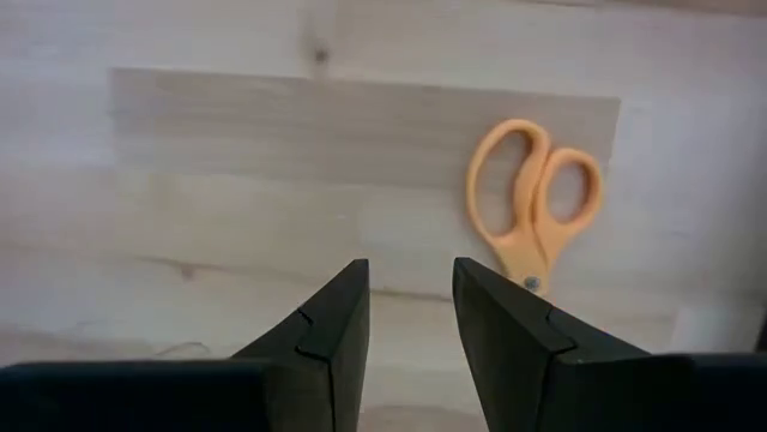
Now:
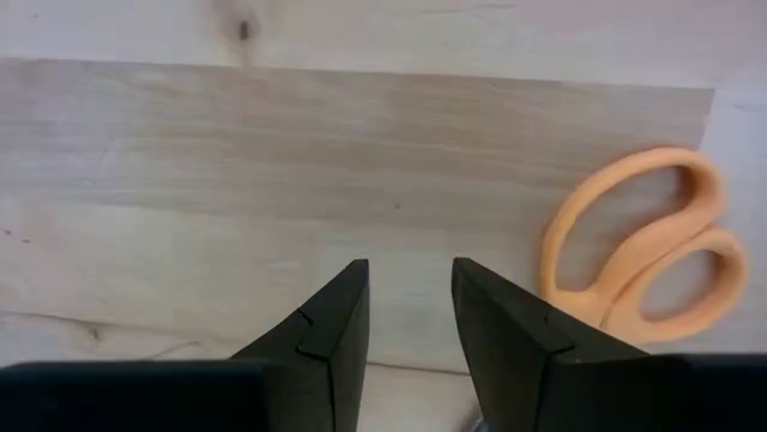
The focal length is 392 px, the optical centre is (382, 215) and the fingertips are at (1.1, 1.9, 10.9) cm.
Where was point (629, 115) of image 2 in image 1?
[569, 114]
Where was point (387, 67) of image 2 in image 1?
[417, 81]
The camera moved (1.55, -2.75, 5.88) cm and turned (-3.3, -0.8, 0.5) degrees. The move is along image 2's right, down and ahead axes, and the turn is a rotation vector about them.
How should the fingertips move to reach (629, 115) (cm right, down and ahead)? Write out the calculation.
Match in image 1: (569, 114)
Lens distortion: small
Without the rotation = (569, 114) rotated by (3.3, 0.8, -0.5) degrees = (578, 87)
Shift in x = 578 - 629 = -51 px
Pixels from centre = 578 - 382 = 196 px
Depth = (focal length × move right - pixels from centre × move ahead) / shift = (392 × 1.55 - 196 × 5.88) / (-51) = (607.6 - 1152.48) / (-51) = -544.88 / (-51) = 10.7 cm
Right of the camera = (x - centre x) × depth / focal length = (629 - 382) × 10.7 / 392 = 6.7 cm
Down from the camera = (y - centre y) × depth / focal length = (115 - 215) × 10.7 / 392 = -2.7 cm
Offset = (right, down, depth) - fingertips = (6.7, -2.7, 10.7) - (1.1, 1.9, 10.9) = (5.6, -4.6, -0.2) cm
If I closed now, would that point be between the fingertips? no
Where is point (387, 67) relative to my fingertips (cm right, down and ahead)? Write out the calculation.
Match in image 1: (417, 81)
Lens distortion: small
Without the rotation = (417, 81) rotated by (3.3, 0.8, -0.5) degrees = (422, 55)
Shift in x = 422 - 387 = 35 px
Pixels from centre = 422 - 382 = 40 px
Depth = (focal length × move right - pixels from centre × move ahead) / shift = (392 × 1.55 - 40 × 5.88) / 35 = (607.6 - 235.2) / 35 = 372.4 / 35 = 10.6 cm
Right of the camera = (x - centre x) × depth / focal length = (387 - 382) × 10.6 / 392 = 0.1 cm
Down from the camera = (y - centre y) × depth / focal length = (67 - 215) × 10.6 / 392 = -4.0 cm
Offset = (right, down, depth) - fingertips = (0.1, -4.0, 10.6) - (1.1, 1.9, 10.9) = (-1.0, -5.9, -0.3) cm
If I closed now, would that point be between the fingertips? no
